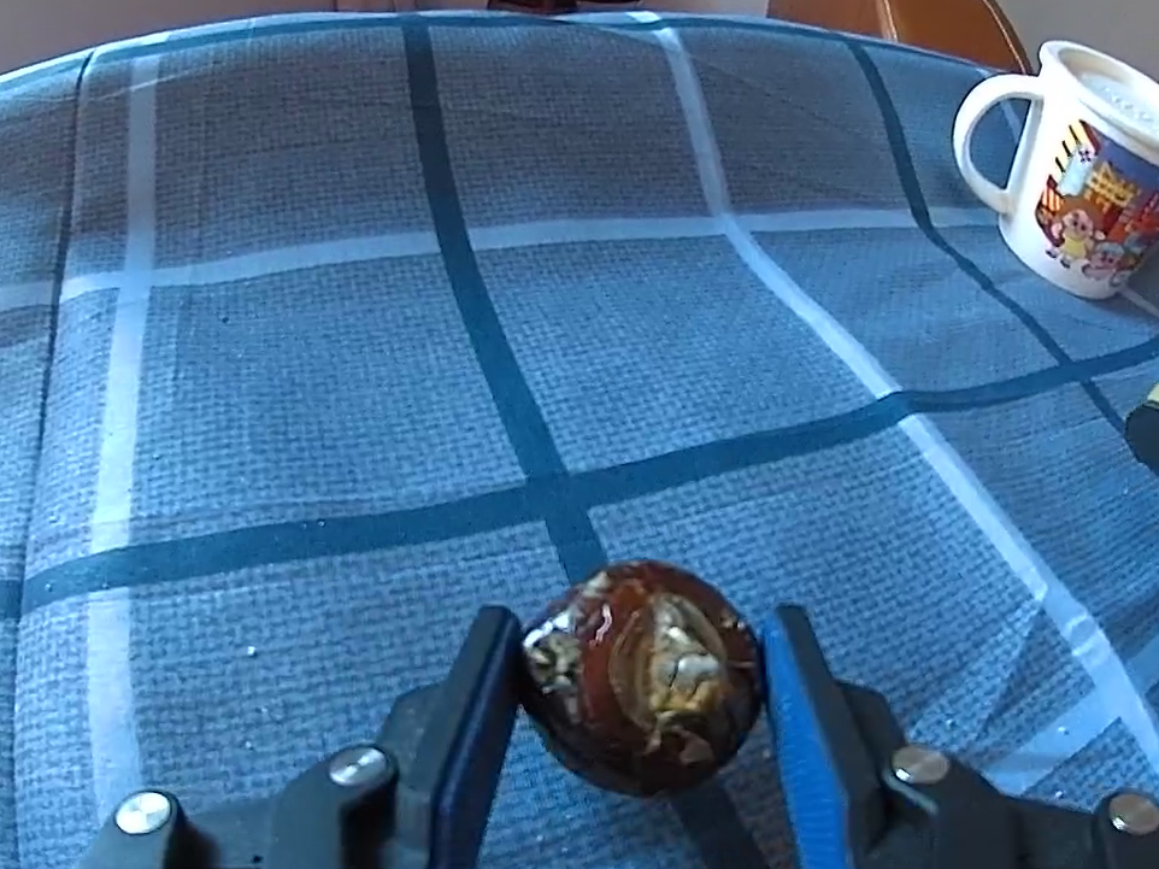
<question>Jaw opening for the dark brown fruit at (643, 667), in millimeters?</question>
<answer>37 millimeters.</answer>
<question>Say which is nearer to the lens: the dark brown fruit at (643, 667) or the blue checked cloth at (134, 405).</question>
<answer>The dark brown fruit.</answer>
